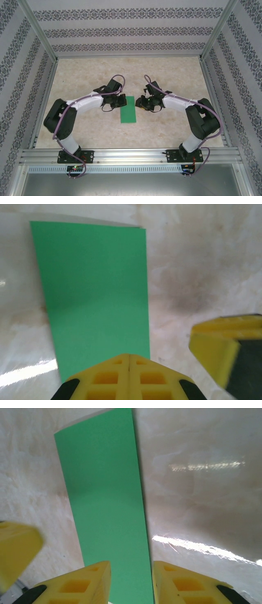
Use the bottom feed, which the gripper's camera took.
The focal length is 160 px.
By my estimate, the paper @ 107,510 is 15.9 centimeters from the camera.
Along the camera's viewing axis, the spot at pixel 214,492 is 9.7 centimeters out.
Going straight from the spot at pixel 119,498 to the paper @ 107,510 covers 2.2 centimeters.
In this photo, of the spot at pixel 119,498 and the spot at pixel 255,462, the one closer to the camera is the spot at pixel 255,462.
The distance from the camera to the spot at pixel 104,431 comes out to 13.5 centimeters.
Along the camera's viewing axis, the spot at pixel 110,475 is 14.4 centimeters out.
